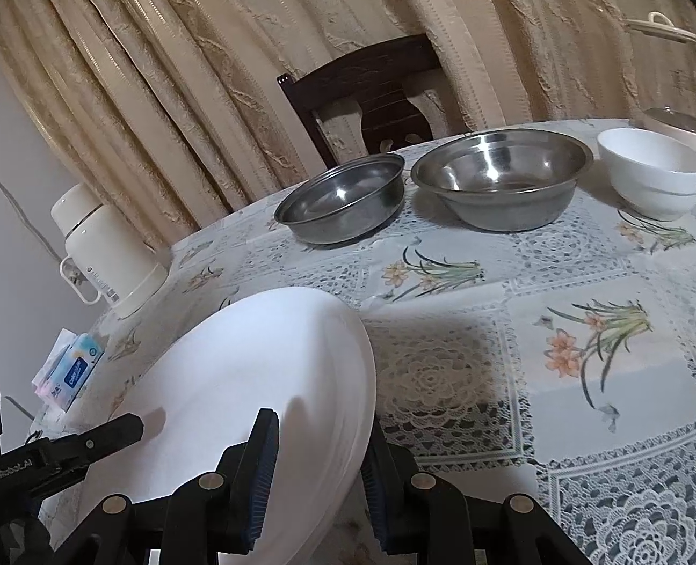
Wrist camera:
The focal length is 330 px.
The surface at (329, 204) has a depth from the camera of thirty-eight centimetres.
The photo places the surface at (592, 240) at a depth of twenty centimetres.
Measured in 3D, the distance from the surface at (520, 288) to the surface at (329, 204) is twenty-four centimetres.
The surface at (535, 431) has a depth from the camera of twelve centimetres.
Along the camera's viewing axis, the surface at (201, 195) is eighty-four centimetres out.
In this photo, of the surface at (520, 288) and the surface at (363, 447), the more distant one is the surface at (520, 288).
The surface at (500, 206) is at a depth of twenty-two centimetres.
